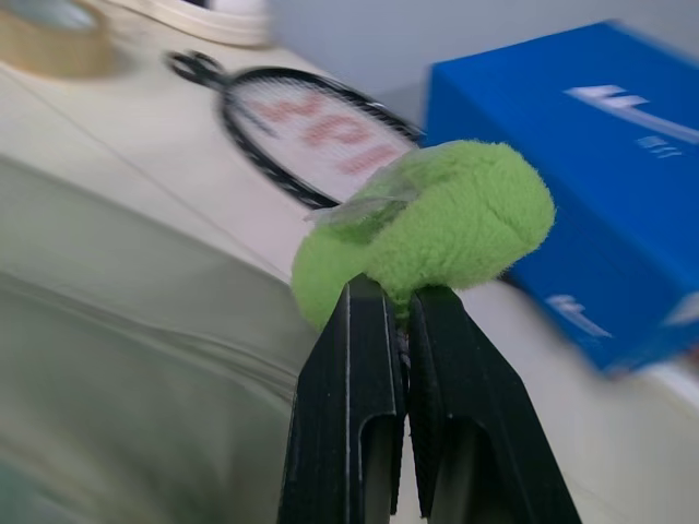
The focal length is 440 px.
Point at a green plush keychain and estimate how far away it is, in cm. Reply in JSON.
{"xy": [450, 215], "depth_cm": 8.6}
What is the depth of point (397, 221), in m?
0.09
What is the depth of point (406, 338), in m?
0.08
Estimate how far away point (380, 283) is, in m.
0.08
